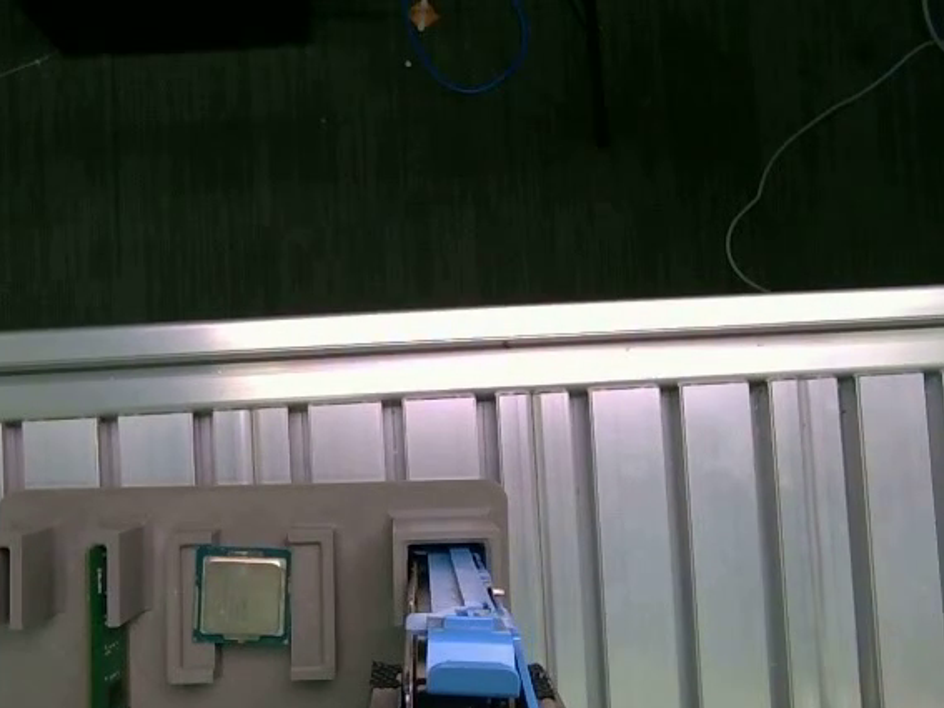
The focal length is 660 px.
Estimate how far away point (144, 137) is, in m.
1.07
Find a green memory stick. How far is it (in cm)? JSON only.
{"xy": [109, 703], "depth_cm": 24.8}
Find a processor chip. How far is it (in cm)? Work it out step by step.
Pixel: (242, 583)
Edges: (241, 548), (241, 642)
Size in the image = 642 - 548 = 94 px
Real size: about 3.6 cm
Depth = focal length * real size / size in the image = 660 * 3.6 / 94 = 25.3 cm
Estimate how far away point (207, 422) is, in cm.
27.5
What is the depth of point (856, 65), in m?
1.15
